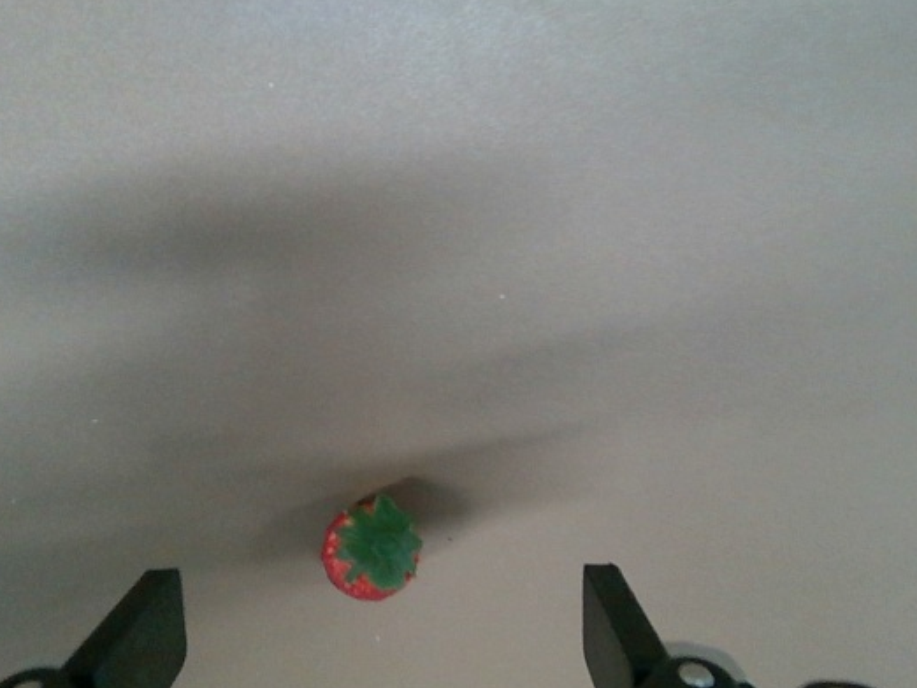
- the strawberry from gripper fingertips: 0.065 meters
